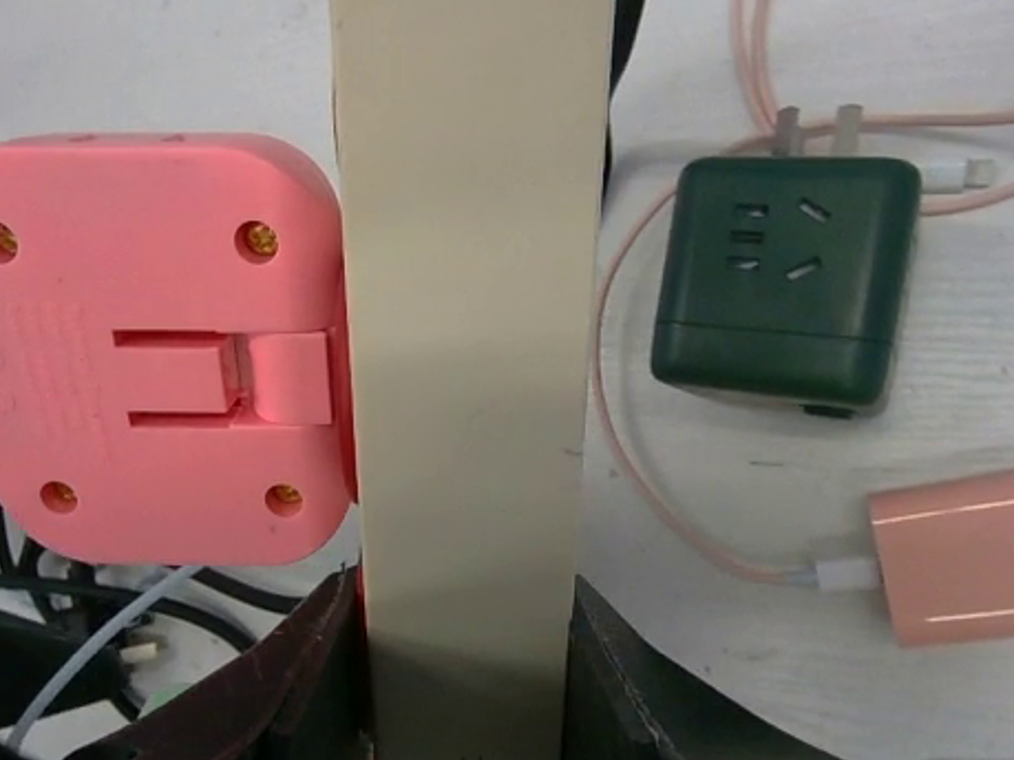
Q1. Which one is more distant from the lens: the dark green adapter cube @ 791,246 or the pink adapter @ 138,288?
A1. The dark green adapter cube

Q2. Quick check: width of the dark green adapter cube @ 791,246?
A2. About 2.2 in

